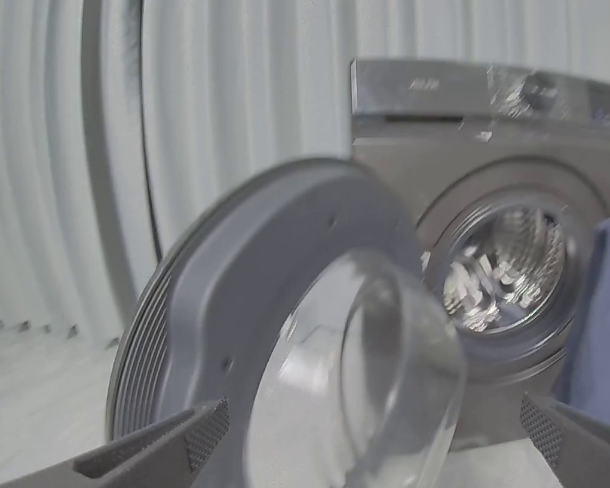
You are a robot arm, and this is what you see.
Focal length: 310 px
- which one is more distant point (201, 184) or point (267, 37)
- point (201, 184)
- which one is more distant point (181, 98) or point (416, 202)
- point (181, 98)
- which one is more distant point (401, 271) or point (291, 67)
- point (291, 67)
